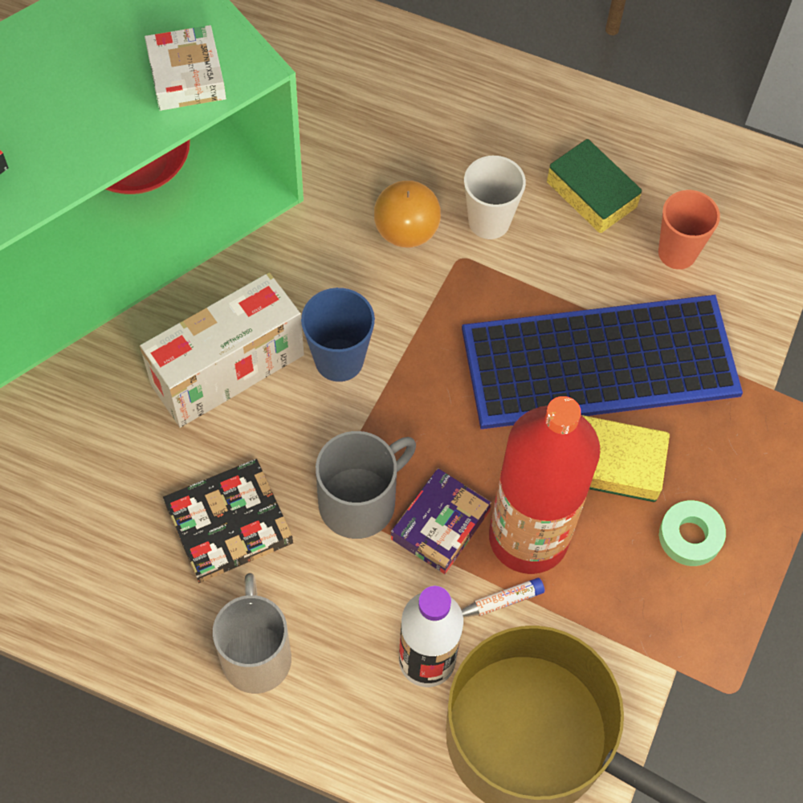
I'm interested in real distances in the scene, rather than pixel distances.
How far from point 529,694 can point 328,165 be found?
69.4 centimetres

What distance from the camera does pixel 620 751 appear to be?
150.8cm

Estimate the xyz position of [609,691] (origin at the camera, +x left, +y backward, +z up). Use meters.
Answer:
(-0.206, -1.468, -0.288)

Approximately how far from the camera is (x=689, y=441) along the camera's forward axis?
5.454 feet

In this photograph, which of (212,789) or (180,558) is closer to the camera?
(180,558)

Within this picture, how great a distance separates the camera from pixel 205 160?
1.806m

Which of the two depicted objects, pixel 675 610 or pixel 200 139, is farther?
pixel 200 139

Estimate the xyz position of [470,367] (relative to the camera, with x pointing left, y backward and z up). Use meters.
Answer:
(-0.078, -1.684, 0.039)

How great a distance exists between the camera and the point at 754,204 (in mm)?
1805

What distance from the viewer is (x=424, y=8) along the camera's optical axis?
3075mm

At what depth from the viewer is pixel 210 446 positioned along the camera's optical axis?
1647mm

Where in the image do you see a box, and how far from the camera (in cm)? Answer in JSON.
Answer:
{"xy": [185, 67], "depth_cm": 153.9}

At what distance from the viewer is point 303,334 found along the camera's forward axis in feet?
5.616

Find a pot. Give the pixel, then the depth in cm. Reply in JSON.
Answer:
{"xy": [540, 721], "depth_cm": 151.6}

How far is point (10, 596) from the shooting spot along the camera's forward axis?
61.63 inches

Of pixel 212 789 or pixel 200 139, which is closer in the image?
pixel 200 139

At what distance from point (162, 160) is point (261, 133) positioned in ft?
0.437

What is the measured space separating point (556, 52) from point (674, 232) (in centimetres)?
144.5

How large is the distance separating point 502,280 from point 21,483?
0.597 metres
